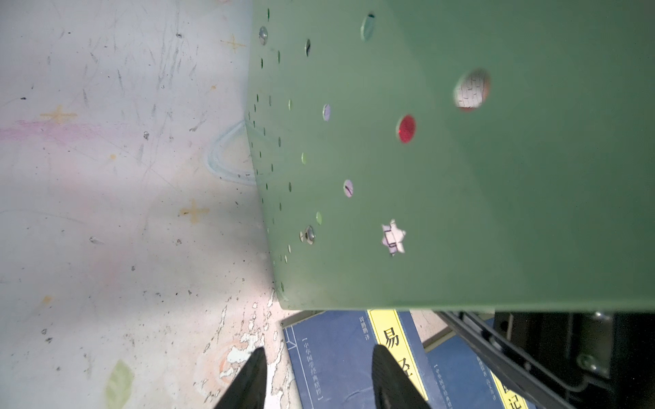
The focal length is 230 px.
- the yellow label at (385,321) side relative to gripper (left/right): right
- TCP advance needed to reach the yellow label at (385,321) (inches): 4.1
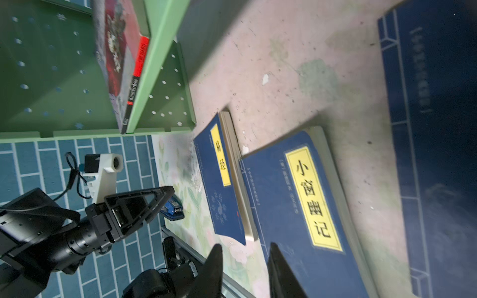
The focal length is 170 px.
- the back book at (121,28) side relative to gripper (left/right): left
- TCP advance needed to reach the yellow label at (323,235) (inches): 2.0
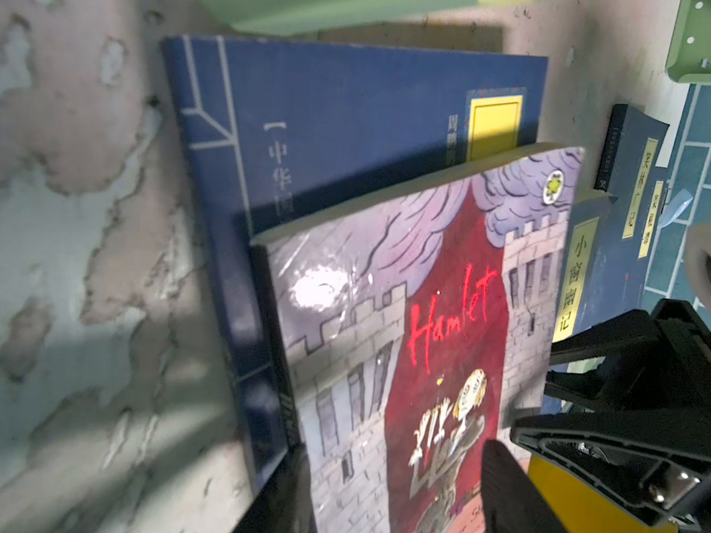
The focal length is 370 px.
- the yellow label at (652,143) side relative to gripper (left/right): right
- TCP advance needed to reach the yellow label at (652,143) (inches): 11.7
